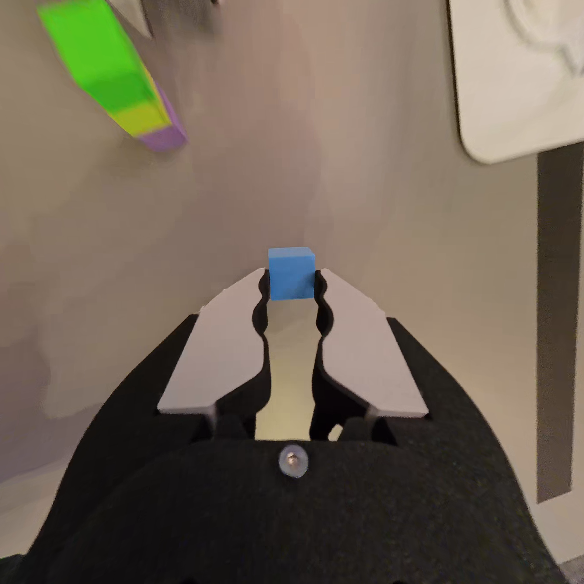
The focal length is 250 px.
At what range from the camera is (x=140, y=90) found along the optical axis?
0.391 ft

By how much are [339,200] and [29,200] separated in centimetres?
22.7

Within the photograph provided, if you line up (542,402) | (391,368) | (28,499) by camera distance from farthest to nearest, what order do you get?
(542,402)
(28,499)
(391,368)

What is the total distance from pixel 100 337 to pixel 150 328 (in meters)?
0.039

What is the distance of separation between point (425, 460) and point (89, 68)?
18.1 centimetres

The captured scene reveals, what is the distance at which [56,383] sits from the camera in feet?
0.660

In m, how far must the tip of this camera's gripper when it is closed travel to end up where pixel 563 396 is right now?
0.354

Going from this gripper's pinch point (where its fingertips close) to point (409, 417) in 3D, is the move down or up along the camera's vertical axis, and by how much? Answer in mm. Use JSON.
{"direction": "down", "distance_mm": 42}

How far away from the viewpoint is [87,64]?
10.3 centimetres

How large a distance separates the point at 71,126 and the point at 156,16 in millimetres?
93

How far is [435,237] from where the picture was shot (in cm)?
21.9

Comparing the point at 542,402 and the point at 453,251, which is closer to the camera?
the point at 453,251

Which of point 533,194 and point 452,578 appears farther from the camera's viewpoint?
point 533,194

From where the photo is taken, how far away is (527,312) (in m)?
0.246

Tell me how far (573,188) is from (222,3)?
327mm

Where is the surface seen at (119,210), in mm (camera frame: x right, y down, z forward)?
(-128, -61, 183)

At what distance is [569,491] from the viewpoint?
0.305m

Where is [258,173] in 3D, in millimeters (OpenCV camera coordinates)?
(-26, -92, 190)

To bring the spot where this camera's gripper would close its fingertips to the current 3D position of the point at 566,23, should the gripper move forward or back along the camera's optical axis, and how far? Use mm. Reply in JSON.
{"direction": "forward", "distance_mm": 43}

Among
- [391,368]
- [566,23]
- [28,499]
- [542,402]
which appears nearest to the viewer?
[391,368]

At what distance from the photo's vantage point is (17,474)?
0.211 metres

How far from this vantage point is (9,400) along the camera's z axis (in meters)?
0.199

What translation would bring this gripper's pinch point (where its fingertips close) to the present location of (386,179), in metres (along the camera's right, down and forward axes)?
(0.078, -0.083, 0.060)

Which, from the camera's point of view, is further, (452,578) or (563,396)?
(563,396)

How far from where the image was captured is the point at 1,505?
0.704 ft

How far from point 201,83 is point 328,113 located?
94 millimetres

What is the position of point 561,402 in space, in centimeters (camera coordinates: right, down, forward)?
(30.2, 12.4, 27.5)
